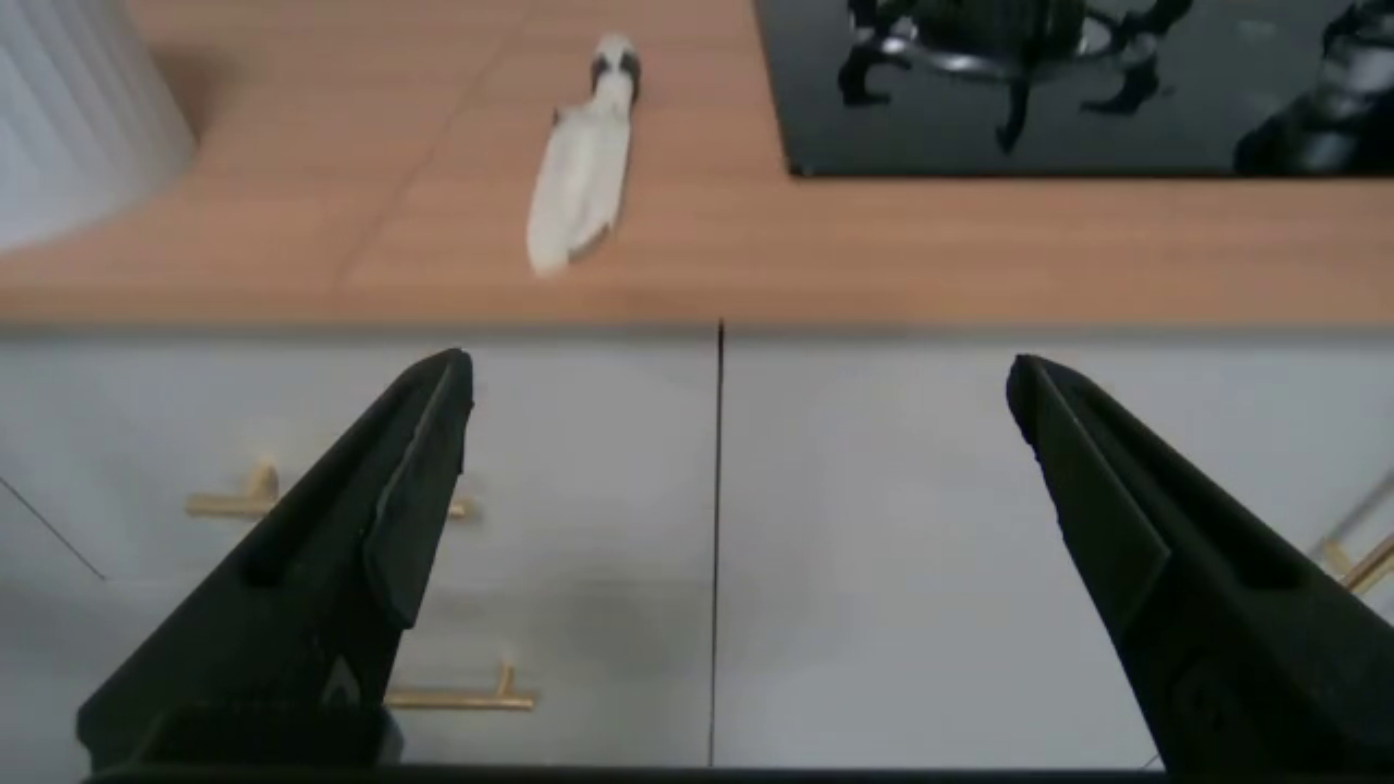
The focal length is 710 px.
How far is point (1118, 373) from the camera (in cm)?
31.9
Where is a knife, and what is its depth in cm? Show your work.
Position in the image: (584, 179)
Opposite edges: (546, 148), (625, 164)
Size in the image = √((625 - 546)² + (164 - 148)²) = 81 px
Real size ≈ 3.8 cm
Depth = focal length · real size / size in the image = 710 · 3.8 / 81 = 33.3 cm
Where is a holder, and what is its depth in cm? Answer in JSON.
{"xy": [64, 109], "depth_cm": 31.2}
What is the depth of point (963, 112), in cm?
38.6
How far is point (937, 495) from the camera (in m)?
0.406
